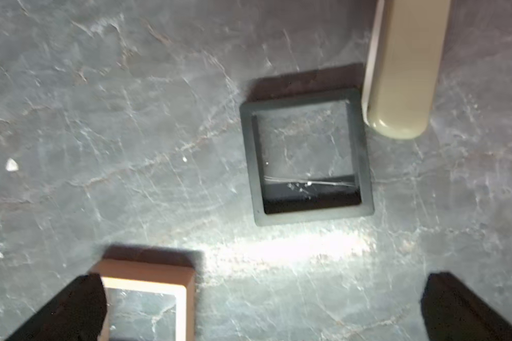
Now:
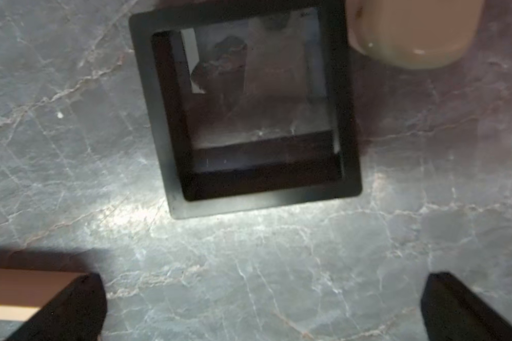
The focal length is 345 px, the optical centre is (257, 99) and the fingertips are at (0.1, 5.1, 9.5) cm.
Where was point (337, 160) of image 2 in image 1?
[358, 193]
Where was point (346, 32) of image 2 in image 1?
[362, 115]
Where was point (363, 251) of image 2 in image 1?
[378, 258]
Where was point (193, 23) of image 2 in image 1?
[272, 108]
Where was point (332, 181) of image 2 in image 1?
[355, 205]
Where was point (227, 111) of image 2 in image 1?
[288, 160]
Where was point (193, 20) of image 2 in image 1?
[275, 107]
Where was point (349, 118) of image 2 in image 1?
[366, 166]
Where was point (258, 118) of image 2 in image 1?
[308, 165]
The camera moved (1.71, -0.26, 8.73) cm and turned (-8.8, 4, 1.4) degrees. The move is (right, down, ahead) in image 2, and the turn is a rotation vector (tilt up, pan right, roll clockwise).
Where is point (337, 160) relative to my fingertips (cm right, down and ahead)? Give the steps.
Match in image 1: (358, 193)
Lens distortion: small, but non-square pixels can throw off triangulation
Depth by eye ≈ 12.4 cm
Right of the camera ≈ 2.9 cm
Down from the camera ≈ 2.0 cm
From the fingertips = (right, down, depth) - fingertips = (2.9, 2.0, 12.4) - (0.1, 5.1, 9.5) = (2.8, -3.1, 2.9) cm
Between the fingers? no
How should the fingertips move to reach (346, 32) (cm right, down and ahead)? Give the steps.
Match in image 1: (362, 115)
Lens distortion: small, but non-square pixels can throw off triangulation
Depth by eye ≈ 11.1 cm
Right of the camera ≈ 2.9 cm
Down from the camera ≈ -2.0 cm
From the fingertips = (right, down, depth) - fingertips = (2.9, -2.0, 11.1) - (0.1, 5.1, 9.5) = (2.8, -7.1, 1.6) cm
Between the fingers? no
